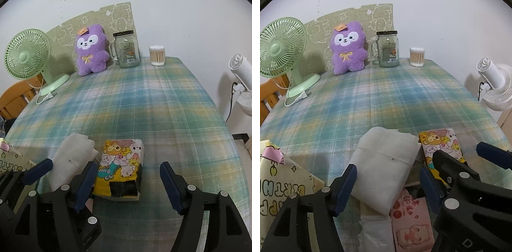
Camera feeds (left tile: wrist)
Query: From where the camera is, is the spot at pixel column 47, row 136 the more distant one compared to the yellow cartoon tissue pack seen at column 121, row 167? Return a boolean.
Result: true
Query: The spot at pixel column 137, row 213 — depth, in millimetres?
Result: Close to 109 mm.
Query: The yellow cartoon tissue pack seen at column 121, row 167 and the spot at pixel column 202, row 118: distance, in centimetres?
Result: Around 16.3 cm.
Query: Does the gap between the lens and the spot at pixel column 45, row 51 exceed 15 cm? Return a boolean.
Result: true
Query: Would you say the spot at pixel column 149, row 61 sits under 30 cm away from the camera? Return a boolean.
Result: false
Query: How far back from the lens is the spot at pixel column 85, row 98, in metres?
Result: 0.300 m from the camera.
